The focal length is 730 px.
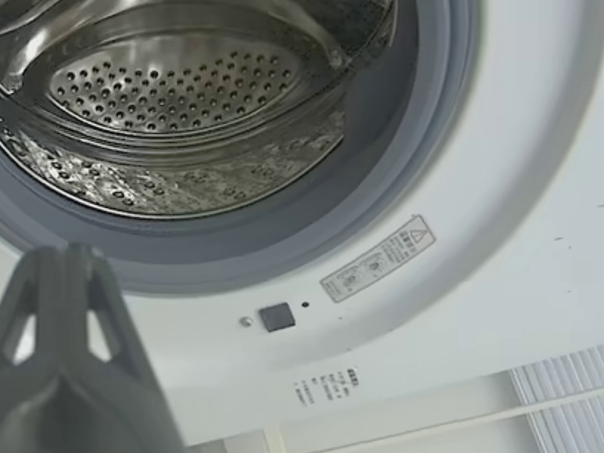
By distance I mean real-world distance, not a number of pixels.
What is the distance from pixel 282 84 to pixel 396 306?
0.397 m

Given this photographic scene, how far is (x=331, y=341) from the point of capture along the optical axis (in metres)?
0.574

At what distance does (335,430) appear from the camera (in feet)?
7.239

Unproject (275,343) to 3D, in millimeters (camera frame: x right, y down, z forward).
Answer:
(-21, 89, 576)

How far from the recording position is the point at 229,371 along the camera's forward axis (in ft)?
1.891

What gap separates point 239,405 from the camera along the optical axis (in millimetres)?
586

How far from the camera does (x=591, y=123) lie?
491 millimetres

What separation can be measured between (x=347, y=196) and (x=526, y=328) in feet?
0.541

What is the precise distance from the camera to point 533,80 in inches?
19.04

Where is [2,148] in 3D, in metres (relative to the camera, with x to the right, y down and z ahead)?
(-0.207, -0.057, 0.483)

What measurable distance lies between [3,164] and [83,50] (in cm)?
38.0

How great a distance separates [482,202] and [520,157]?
38 mm

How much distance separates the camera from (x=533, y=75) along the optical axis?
0.482 meters

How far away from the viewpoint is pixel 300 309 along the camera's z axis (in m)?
0.564

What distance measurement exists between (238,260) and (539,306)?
0.677 ft

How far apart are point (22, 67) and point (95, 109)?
4.02 inches

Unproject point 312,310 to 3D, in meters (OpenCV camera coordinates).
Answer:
(0.006, 0.062, 0.567)

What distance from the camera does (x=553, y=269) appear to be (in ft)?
1.805
